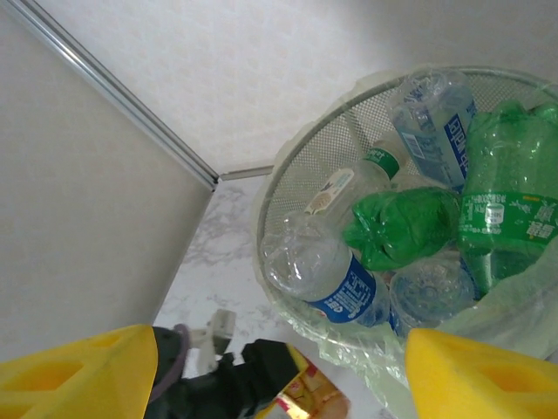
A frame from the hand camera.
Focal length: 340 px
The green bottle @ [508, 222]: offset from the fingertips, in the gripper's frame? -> right by 0.151 metres; down by 0.029 metres; forward by 0.135 metres
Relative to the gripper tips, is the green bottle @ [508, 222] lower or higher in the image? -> higher
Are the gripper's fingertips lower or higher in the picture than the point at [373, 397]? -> higher
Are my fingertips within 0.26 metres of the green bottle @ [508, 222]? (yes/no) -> yes
